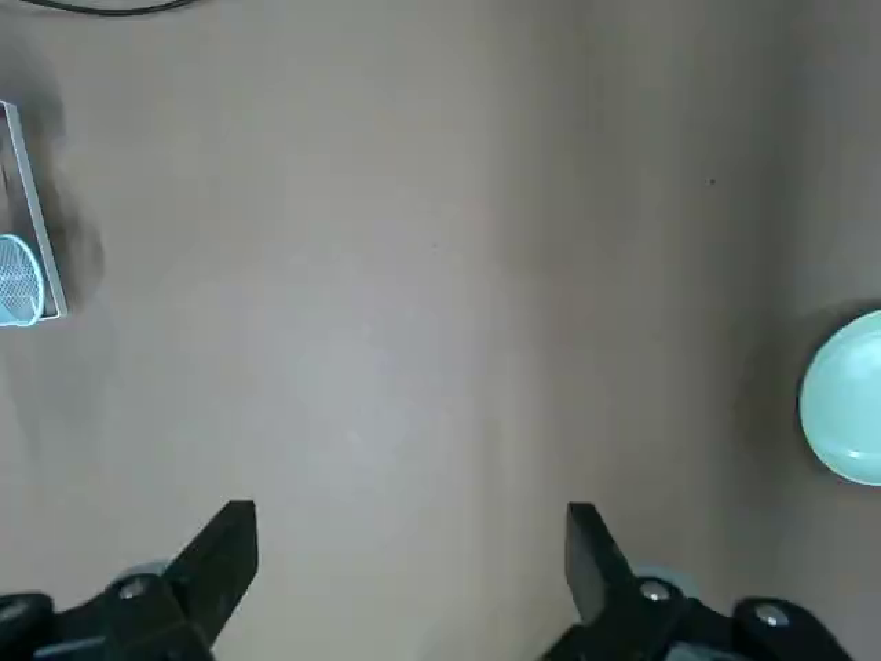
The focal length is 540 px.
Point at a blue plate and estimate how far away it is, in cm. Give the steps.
Position in the image: (840, 402)
Edges: (840, 329), (840, 474)
Size in pixels = 474 − 329 = 145 px
Actual size ≈ 16.5 cm
Distance from the camera = focal length × actual size / size in pixels = 540 × 16.5 / 145 = 61.4 cm
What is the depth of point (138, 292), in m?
0.591
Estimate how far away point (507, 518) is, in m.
0.628
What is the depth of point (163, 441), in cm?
62.0
